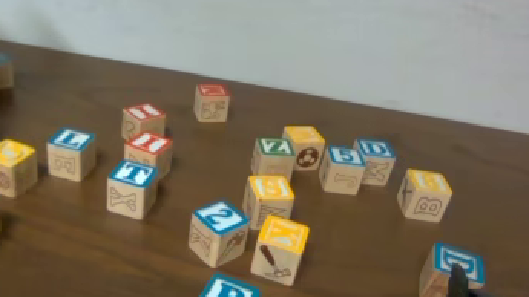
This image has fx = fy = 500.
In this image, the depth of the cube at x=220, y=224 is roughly 13.1 inches.
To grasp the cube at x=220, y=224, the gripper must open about 1.7 inches.
